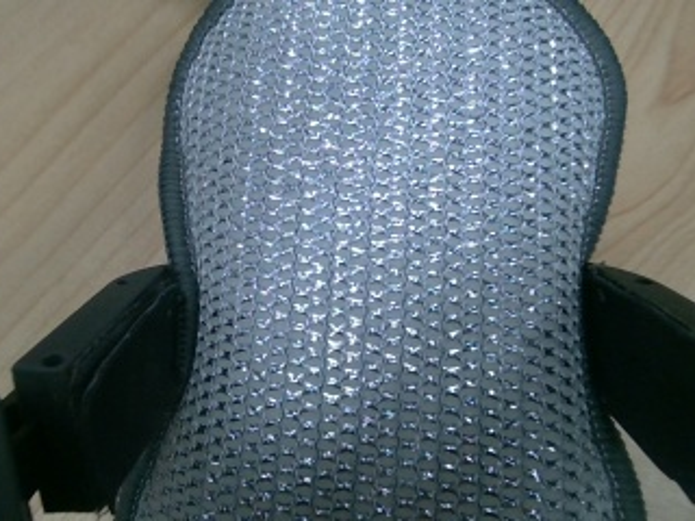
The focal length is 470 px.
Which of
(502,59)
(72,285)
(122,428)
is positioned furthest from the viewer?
(72,285)

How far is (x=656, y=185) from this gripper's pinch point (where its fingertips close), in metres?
0.081

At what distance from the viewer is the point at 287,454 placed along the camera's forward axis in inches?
3.01

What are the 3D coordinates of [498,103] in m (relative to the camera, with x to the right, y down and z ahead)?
(0.027, -0.029, 0.087)

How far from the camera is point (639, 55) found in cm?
13.2

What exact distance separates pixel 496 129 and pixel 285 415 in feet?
0.204

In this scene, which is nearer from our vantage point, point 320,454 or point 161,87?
point 320,454

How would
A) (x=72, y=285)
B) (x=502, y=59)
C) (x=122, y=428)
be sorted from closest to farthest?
(x=122, y=428) < (x=502, y=59) < (x=72, y=285)

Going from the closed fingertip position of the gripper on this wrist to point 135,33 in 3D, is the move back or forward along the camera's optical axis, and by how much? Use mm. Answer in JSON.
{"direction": "forward", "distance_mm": 22}

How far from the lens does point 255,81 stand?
0.289ft

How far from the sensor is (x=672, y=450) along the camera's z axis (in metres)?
0.072

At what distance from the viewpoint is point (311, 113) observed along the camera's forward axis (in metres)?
0.087

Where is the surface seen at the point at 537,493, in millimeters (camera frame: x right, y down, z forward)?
(30, 38, 77)

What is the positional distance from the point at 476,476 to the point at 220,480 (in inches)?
1.65

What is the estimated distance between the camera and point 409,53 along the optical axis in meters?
0.089

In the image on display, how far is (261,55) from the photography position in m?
0.089

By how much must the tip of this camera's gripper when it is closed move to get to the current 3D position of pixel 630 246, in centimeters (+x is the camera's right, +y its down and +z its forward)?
(6.7, -1.1, 0.7)

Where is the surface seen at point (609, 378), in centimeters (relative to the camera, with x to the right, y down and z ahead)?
(4.5, 2.1, 8.4)

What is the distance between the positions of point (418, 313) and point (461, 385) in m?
0.014

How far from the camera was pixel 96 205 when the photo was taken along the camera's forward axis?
0.125m

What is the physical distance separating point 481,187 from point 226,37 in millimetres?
56

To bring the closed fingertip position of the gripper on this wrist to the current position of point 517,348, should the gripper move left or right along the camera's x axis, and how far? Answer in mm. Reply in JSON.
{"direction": "right", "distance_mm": 25}

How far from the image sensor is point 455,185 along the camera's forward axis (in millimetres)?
84

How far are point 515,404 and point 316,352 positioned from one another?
34 mm

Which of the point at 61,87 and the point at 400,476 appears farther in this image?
the point at 61,87

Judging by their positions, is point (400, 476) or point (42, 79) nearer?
point (400, 476)

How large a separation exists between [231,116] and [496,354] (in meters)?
0.064
